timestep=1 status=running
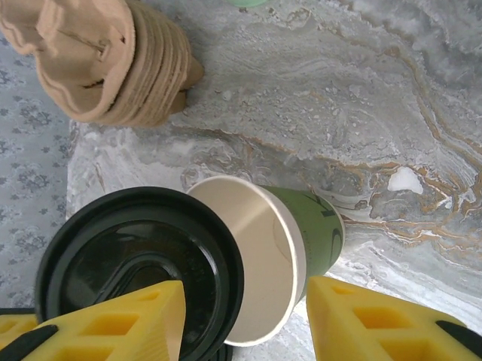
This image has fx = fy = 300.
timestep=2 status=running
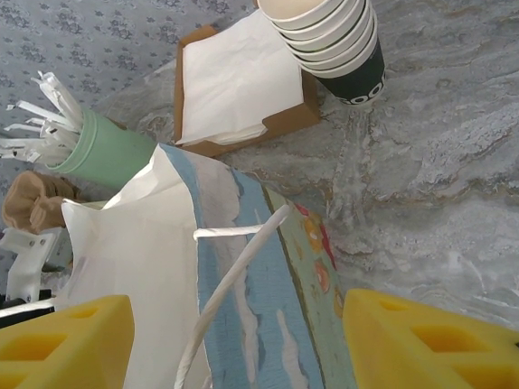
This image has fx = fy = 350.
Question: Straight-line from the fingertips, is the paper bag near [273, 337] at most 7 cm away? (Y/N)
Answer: N

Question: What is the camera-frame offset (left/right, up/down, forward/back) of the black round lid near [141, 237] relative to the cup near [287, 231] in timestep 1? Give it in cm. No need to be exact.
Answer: 6 cm left, then 0 cm down, then 1 cm back

